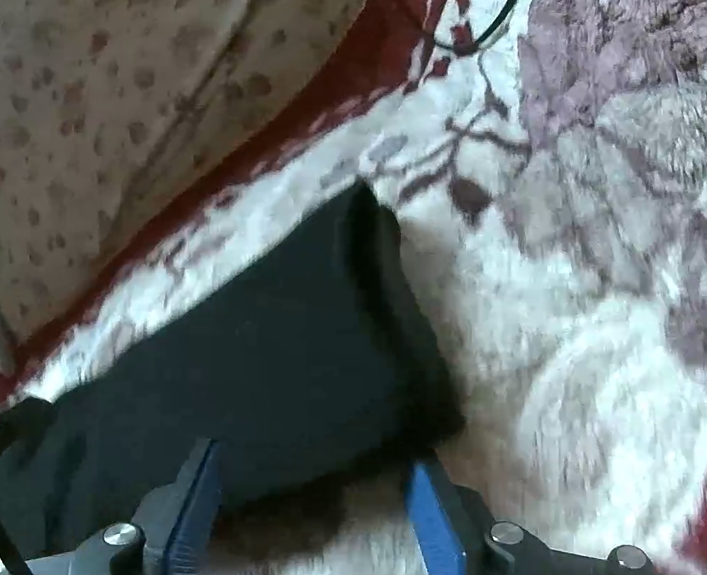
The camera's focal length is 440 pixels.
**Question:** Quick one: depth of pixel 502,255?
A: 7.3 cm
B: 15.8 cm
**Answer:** B

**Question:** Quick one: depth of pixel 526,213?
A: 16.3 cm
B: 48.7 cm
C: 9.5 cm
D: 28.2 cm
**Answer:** A

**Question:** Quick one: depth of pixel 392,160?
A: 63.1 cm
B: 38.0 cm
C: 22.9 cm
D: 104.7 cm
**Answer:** C

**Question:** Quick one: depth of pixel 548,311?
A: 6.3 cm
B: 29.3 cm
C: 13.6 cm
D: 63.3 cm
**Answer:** C

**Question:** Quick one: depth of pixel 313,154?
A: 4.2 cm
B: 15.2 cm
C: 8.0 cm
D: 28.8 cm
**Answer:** D

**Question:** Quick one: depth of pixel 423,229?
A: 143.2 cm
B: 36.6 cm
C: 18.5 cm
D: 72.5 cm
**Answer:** C

